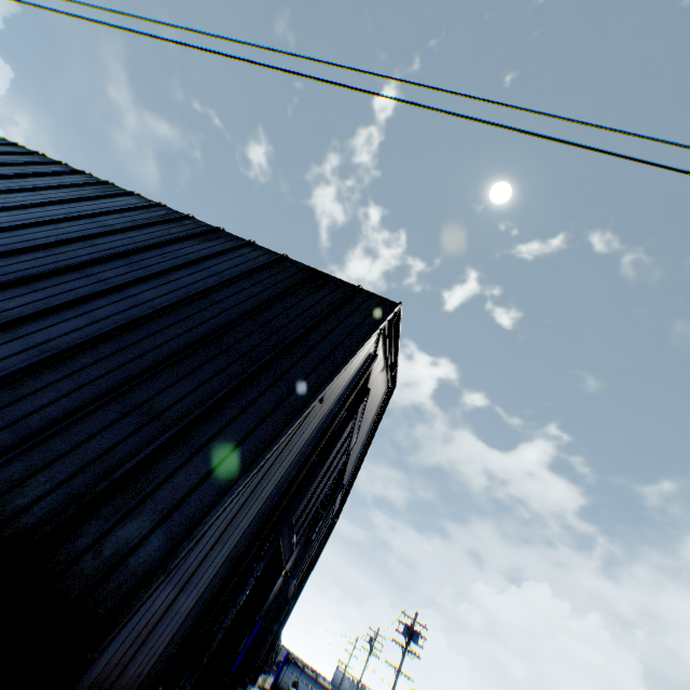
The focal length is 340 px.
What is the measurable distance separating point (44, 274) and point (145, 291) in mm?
2198

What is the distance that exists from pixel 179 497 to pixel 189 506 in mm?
197

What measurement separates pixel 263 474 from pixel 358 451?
16527mm

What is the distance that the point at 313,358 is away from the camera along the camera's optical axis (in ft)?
25.7

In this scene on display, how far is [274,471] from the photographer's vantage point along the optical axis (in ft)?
24.6

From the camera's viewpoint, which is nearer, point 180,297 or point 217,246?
point 180,297

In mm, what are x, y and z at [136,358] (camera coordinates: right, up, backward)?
(-4056, -262, -6707)

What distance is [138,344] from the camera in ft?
23.1

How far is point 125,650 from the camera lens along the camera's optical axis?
4.76m

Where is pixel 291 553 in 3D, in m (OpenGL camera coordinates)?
(-2.12, -8.29, -13.71)

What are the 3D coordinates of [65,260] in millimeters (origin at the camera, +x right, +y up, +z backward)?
(-7241, 2191, -8930)

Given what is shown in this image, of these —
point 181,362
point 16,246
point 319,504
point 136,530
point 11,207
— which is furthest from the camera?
point 319,504

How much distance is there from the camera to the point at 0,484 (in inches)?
175

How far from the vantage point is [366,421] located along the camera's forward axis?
755 inches

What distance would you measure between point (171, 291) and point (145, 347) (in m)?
2.33

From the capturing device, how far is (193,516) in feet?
15.2

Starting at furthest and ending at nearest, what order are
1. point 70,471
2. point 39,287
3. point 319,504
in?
point 319,504
point 39,287
point 70,471

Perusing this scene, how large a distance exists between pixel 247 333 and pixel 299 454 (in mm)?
3347

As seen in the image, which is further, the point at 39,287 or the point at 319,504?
the point at 319,504

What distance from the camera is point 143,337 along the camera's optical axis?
23.7 ft

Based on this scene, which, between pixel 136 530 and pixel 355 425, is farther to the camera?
pixel 355 425

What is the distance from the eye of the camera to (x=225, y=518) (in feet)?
19.9

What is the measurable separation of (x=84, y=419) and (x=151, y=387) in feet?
3.54
